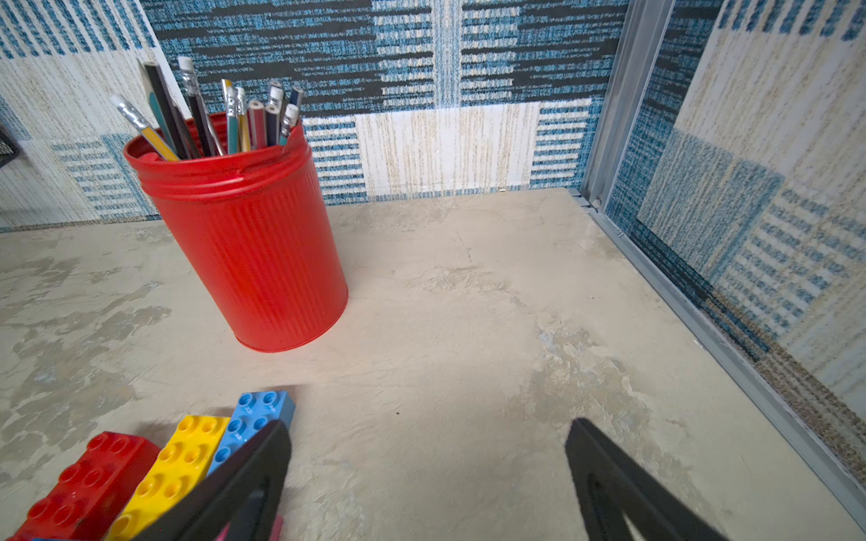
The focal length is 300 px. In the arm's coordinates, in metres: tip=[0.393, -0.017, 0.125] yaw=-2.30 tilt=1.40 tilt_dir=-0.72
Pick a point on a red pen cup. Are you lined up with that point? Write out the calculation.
Red pen cup: pixel (253, 244)
Where the gripper would land if lowered straight down: below the picture
Offset right in the picture: about -0.116 m
Offset up in the picture: about 0.122 m
Picture right, in the arm's axes = (cos(yaw), sin(yaw)) = (cos(-2.30), sin(-2.30)) = (-0.666, -0.746)
Picture up, in the arm's axes = (-sin(yaw), cos(yaw)) = (0.746, -0.666)
Move = offset right * picture right + offset up * picture up = -0.116 * (-0.666, -0.746) + 0.122 * (0.746, -0.666) = (0.168, 0.005) m
Goal = tip + move = (0.393, -0.017) + (0.168, 0.005) = (0.561, -0.012) m
Length of the move = sqrt(0.168^2 + 0.005^2) = 0.168 m
Lined up (within 0.02 m)? 0.168 >= 0.02, so no
